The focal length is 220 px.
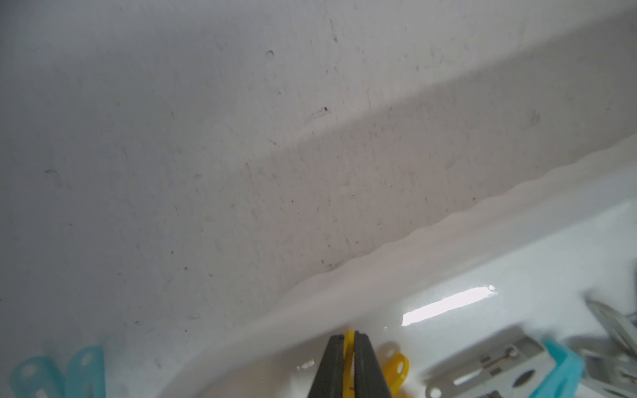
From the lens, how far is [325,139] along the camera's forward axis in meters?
0.106

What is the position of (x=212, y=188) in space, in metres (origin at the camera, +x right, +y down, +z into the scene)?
(-0.057, -0.009, 0.106)

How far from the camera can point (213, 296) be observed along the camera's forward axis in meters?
0.108

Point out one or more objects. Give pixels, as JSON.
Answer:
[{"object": "light blue clothespin", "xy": [58, 373]}, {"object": "yellow clothespin", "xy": [349, 345]}]

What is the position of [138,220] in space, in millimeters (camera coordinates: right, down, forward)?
(-92, 5, 106)

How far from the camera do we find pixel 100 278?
0.349ft

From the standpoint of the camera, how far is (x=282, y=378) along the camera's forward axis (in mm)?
111

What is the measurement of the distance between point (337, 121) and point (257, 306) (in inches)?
3.63

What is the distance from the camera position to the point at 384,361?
0.108m

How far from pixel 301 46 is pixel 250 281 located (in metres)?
0.107

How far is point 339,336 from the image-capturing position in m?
0.089

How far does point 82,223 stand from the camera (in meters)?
0.105

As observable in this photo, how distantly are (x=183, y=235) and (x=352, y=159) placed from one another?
3.47 inches

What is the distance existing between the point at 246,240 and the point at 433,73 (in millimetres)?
116

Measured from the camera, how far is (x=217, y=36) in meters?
0.104
